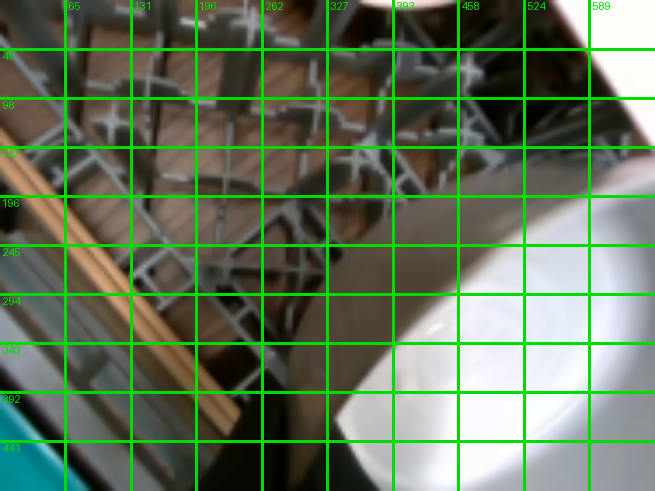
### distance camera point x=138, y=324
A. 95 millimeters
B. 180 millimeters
B.

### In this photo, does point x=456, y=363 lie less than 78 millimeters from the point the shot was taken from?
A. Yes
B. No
B.

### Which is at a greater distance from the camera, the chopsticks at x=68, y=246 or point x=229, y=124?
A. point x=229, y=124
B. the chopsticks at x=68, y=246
A.

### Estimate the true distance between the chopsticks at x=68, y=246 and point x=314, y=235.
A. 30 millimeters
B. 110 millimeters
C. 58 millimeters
B.

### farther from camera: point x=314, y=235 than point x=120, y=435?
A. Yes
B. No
A.

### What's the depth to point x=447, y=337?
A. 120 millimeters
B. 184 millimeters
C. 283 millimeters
A.

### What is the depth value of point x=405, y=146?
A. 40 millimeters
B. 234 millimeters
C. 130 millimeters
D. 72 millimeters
B.

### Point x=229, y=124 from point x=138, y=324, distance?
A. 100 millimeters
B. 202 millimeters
A.

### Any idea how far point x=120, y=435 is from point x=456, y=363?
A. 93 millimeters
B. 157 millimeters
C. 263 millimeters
A.

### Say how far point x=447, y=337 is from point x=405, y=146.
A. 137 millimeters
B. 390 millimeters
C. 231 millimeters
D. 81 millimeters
A.

